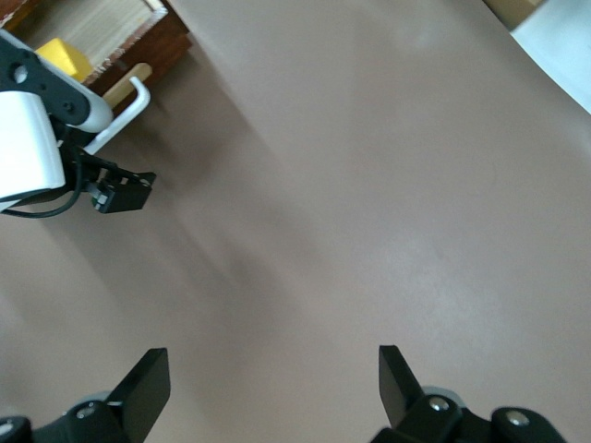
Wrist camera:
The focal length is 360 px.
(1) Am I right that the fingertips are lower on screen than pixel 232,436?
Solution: No
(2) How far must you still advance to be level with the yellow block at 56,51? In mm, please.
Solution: About 271 millimetres
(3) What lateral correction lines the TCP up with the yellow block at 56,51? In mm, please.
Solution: Left: 262 millimetres
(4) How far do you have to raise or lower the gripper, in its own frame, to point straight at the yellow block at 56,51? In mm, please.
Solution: Up: 227 millimetres
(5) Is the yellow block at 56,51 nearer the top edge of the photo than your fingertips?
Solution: Yes
